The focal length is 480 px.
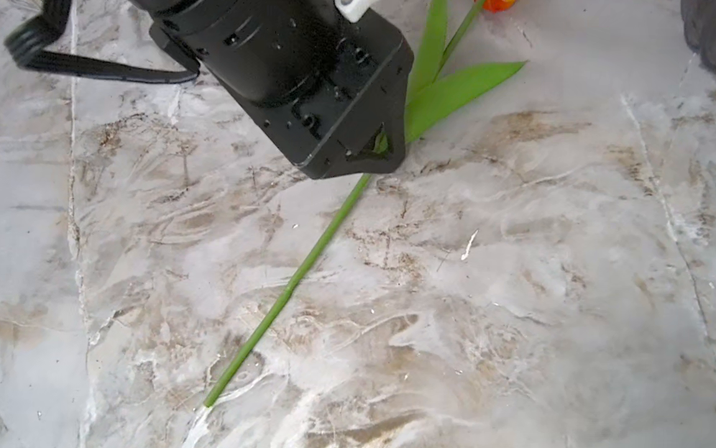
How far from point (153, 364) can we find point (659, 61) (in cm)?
34.5

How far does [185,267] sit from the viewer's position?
0.327 meters

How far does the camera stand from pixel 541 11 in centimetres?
31.8

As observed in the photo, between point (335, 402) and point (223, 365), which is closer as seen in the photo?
point (335, 402)

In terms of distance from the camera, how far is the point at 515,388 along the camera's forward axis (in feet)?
0.755

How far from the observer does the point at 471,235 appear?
0.271 metres

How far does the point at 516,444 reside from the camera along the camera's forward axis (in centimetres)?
21.9

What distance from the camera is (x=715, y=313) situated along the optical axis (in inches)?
8.48

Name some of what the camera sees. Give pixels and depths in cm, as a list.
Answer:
- table (683, 389): 20.7 cm
- orange tulip (287, 295): 29.3 cm

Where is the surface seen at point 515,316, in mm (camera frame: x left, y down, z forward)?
(-84, 46, 245)

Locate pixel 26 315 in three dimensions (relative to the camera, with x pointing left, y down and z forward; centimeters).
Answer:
(23.2, 6.3, 35.4)

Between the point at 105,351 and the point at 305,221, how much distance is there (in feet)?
0.503

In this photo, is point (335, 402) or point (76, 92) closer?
point (335, 402)

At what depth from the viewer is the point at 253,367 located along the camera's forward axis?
0.924 ft

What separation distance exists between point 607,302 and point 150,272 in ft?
0.930

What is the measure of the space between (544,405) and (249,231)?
204 mm

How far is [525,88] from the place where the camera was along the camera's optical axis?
299 mm

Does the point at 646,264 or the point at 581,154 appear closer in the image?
the point at 646,264
